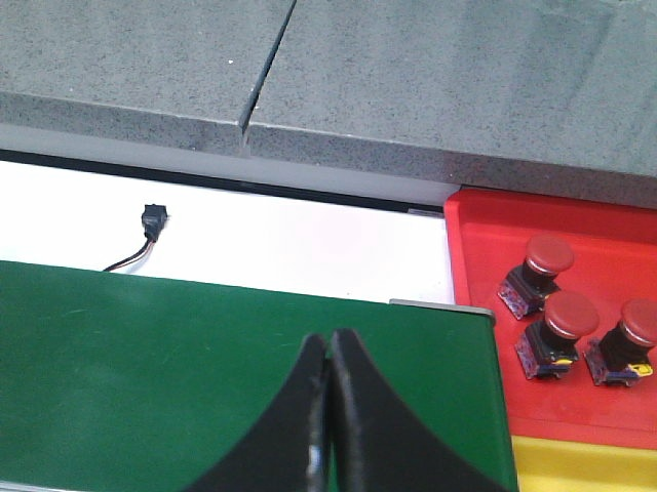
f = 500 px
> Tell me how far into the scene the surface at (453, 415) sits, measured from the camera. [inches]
12.6 inches
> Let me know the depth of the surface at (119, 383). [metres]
0.317 metres
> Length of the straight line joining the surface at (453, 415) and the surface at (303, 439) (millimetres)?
276 millimetres
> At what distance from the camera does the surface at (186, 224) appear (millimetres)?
507 millimetres
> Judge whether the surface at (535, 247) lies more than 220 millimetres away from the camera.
yep
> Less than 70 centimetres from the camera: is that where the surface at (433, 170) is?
yep
